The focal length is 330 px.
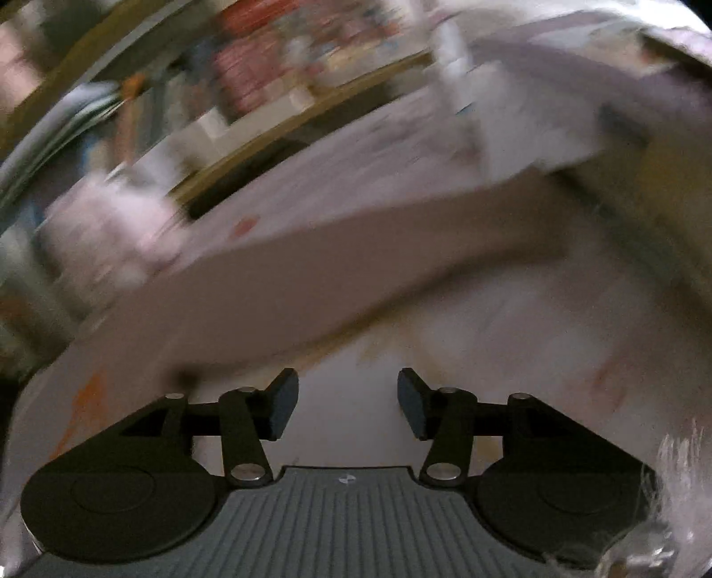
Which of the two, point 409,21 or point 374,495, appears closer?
point 374,495

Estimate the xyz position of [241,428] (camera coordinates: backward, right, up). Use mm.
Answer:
(-72, -25, -32)

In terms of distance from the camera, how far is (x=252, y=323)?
0.229 metres

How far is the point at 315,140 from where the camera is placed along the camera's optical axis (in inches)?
16.63

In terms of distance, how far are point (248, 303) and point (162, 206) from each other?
0.218 meters

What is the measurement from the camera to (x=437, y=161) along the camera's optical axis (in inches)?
11.07

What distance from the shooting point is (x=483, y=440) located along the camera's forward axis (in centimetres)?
13.2

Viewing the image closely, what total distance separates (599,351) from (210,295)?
28.4 cm

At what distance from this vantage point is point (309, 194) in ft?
1.066

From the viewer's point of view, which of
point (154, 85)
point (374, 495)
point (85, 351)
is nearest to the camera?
point (374, 495)

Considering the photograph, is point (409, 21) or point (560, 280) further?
point (409, 21)

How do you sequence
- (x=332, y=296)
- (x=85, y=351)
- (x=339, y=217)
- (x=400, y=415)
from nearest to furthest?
(x=400, y=415) < (x=332, y=296) < (x=339, y=217) < (x=85, y=351)

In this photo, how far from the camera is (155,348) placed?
0.255m

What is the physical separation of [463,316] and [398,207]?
0.117m

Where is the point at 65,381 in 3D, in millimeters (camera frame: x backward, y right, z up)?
(-298, -351, -107)

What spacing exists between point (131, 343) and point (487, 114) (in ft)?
1.220

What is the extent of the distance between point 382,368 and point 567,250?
13.7 centimetres

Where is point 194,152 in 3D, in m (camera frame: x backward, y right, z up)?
(-0.418, -0.219, 0.210)

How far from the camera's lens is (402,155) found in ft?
1.014

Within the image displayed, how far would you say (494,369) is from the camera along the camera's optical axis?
0.495ft

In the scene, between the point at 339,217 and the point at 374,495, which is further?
the point at 339,217

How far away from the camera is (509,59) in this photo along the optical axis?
145 mm

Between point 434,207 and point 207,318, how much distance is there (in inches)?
7.81
